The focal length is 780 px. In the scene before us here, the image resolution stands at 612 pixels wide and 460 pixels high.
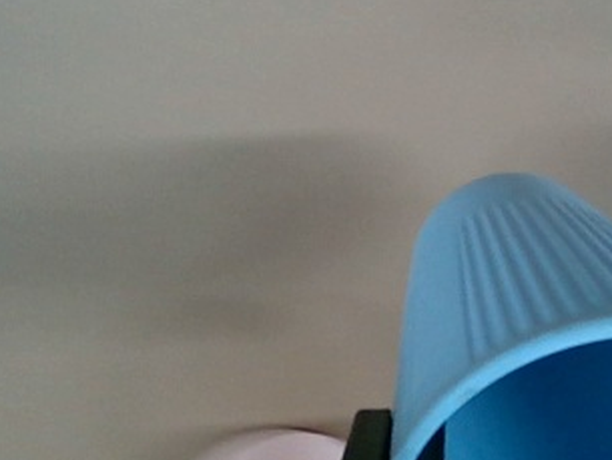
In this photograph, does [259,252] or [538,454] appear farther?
[259,252]

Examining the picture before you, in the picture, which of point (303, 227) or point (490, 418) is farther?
point (303, 227)

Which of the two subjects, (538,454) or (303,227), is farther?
(303,227)

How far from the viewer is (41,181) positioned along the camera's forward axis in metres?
0.345

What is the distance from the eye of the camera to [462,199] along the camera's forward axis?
10.66 inches

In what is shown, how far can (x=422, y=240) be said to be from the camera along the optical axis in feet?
0.881

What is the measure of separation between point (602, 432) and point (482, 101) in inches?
6.17

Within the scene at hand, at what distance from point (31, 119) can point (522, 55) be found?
0.202 metres

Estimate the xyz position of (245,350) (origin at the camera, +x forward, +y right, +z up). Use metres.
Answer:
(0.370, -0.026, -0.055)

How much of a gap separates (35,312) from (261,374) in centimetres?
10.3

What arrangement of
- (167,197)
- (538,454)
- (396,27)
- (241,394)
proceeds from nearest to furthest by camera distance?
(538,454)
(396,27)
(167,197)
(241,394)

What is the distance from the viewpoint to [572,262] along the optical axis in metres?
0.160

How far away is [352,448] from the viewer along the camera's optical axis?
5.83 inches

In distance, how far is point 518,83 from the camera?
314mm

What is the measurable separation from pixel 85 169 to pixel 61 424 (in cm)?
12.7

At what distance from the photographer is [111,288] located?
1.187 ft

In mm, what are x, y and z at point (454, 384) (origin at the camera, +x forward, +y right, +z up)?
(131, 25, -26)

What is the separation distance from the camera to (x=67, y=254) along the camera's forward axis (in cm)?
35.7

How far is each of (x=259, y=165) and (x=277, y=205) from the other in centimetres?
1.9

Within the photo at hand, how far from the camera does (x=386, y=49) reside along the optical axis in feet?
1.027

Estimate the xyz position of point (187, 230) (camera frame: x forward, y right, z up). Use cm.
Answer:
(34.9, -4.9, 0.0)

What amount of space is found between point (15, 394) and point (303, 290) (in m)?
0.141

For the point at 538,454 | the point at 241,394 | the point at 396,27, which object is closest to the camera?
the point at 538,454
